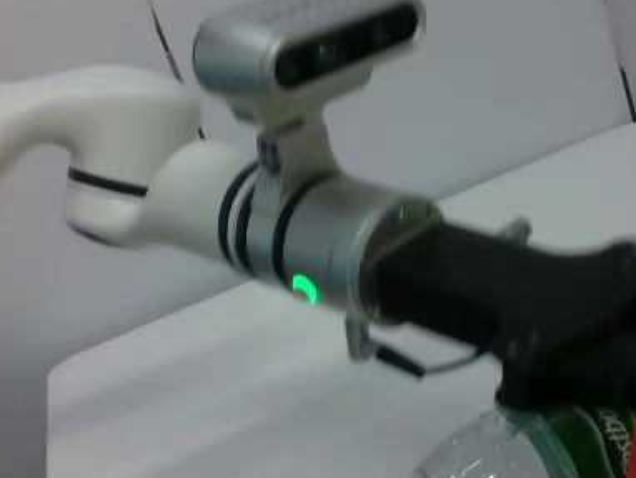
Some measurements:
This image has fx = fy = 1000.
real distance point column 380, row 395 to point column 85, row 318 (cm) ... 36.7
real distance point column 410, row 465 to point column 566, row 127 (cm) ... 52.5
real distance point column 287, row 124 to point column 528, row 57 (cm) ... 58.3
